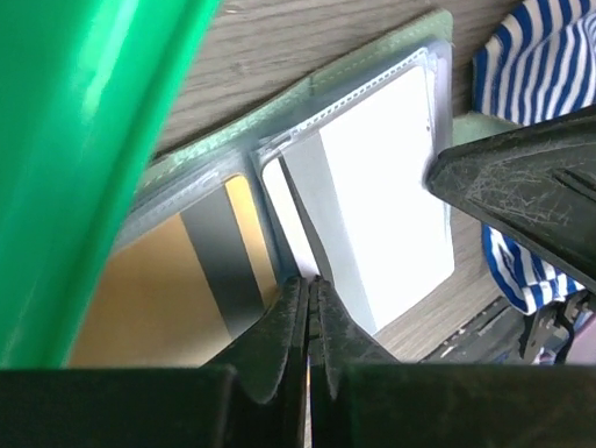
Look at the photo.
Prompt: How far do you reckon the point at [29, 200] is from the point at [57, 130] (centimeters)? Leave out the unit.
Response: 1.2

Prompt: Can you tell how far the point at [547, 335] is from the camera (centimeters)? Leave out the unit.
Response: 36.2

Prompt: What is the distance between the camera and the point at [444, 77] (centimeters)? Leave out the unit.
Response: 16.5

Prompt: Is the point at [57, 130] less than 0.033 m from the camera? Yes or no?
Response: no

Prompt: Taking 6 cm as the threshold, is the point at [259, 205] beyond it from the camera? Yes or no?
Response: yes

